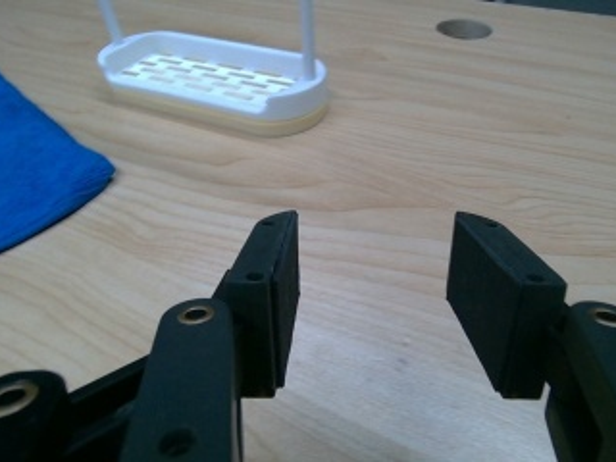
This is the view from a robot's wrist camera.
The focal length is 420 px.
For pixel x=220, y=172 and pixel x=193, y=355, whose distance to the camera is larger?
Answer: pixel x=220, y=172
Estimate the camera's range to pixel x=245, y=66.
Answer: 29.9 cm
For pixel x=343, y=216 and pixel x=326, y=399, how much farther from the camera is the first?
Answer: 6.2 cm
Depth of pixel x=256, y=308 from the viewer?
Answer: 7.6 cm
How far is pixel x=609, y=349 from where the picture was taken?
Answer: 5.8 cm
